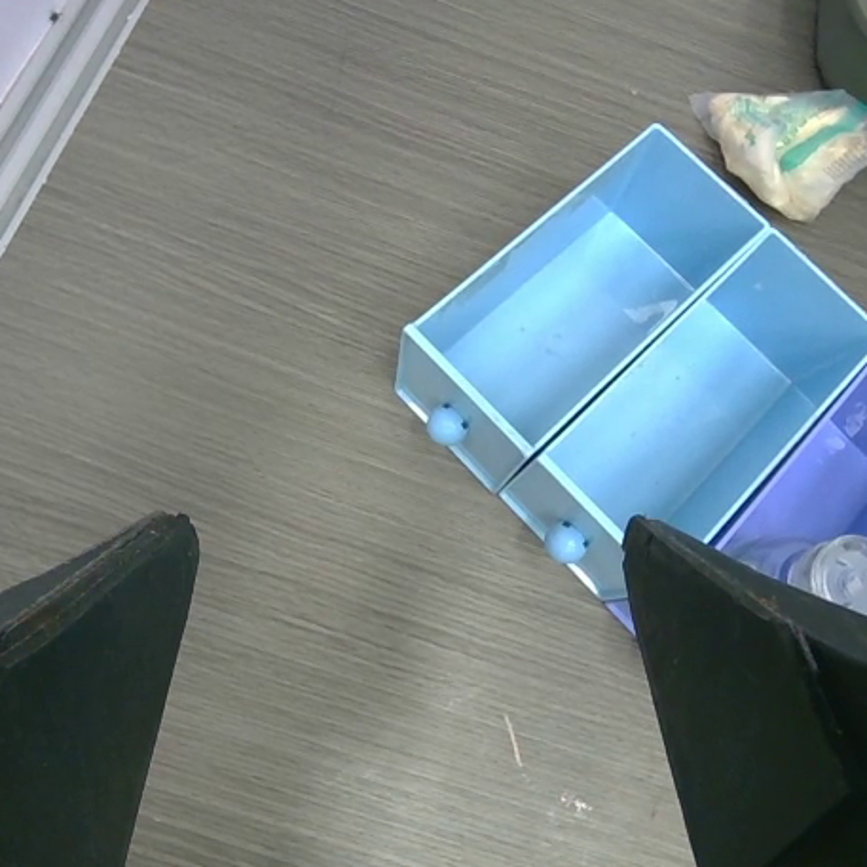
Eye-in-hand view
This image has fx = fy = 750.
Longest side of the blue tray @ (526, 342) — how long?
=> Roughly 183 millimetres.
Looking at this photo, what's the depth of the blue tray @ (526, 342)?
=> 389 millimetres, roughly.
